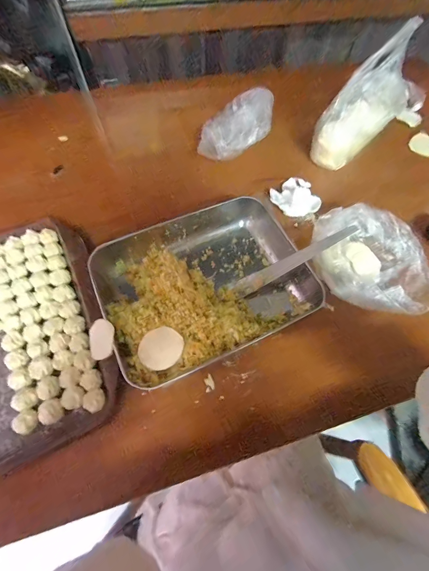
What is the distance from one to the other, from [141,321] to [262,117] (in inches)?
15.41

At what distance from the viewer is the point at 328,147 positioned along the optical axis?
1.506 ft

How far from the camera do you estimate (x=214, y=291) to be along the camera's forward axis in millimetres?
357

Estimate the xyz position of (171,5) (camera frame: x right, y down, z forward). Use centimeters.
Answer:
(-9.6, -63.0, 59.2)

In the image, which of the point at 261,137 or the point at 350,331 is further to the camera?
the point at 261,137

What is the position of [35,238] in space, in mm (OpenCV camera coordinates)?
(-256, -67, 377)

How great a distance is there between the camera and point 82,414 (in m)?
0.283

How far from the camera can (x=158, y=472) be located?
0.923ft

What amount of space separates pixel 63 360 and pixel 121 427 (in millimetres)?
101

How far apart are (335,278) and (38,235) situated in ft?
1.380

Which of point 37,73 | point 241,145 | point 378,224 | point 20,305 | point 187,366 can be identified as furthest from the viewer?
point 37,73

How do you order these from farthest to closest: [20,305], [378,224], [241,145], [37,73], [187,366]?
1. [37,73]
2. [241,145]
3. [378,224]
4. [20,305]
5. [187,366]

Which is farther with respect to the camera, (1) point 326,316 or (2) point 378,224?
(2) point 378,224

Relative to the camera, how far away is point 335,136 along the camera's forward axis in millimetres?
449

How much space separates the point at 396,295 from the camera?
1.177 feet

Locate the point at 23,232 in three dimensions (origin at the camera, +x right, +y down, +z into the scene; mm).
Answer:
(-277, -77, 382)

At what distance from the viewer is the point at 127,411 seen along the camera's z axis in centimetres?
29.3

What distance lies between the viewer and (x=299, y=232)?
1.378 ft

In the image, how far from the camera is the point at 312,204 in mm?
433

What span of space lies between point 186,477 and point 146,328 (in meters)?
0.165

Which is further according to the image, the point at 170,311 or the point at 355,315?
the point at 355,315

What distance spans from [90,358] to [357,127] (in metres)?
0.531

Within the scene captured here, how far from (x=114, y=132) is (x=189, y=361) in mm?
749
